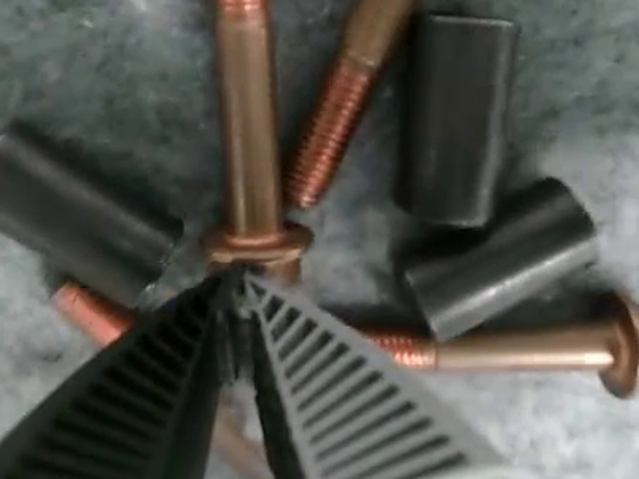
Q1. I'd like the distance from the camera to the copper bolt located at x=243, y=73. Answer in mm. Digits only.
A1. 120

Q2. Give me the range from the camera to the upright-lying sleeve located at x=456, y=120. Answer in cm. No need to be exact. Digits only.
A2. 12

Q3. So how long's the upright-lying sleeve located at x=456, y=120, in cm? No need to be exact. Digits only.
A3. 3

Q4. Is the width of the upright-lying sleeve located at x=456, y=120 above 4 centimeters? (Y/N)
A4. N

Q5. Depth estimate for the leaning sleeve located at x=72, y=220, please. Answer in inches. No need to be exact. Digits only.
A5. 5

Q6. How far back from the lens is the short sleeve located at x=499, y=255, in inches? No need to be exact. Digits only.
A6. 5

